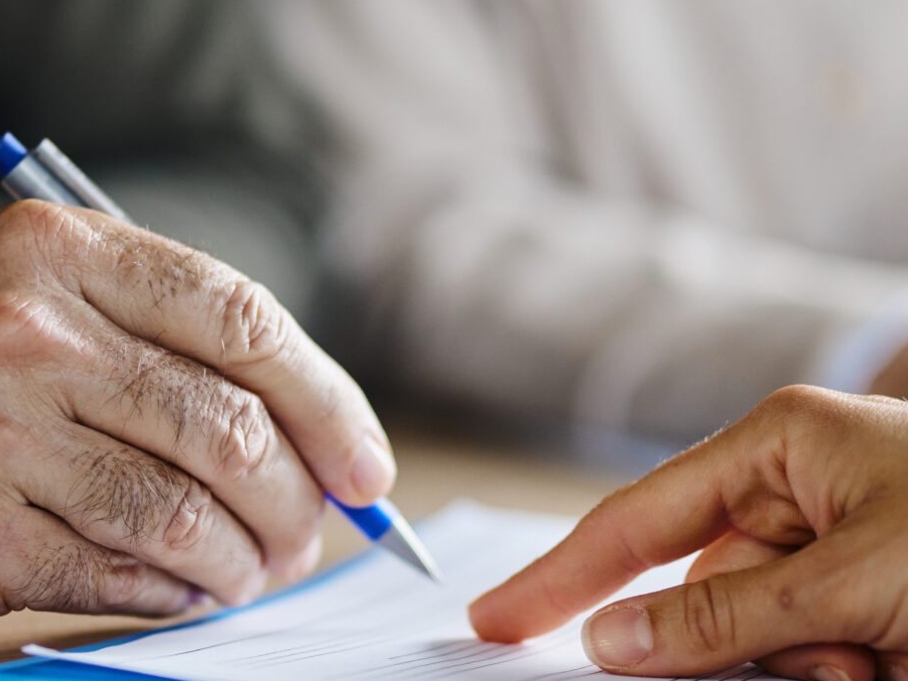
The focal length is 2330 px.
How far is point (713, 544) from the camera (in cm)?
42.0
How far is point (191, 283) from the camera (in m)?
0.42
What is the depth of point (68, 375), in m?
0.42
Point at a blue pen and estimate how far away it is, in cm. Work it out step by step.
Location: (87, 195)
Endpoints: (7, 133), (438, 580)
Size in pixels = √((438 − 7)² + (580 − 133)²) = 621 px
True size ≈ 12.0 cm
Distance from the camera = focal length × true size ÷ size in pixels = 2330 × 12.0 ÷ 621 = 45.0 cm
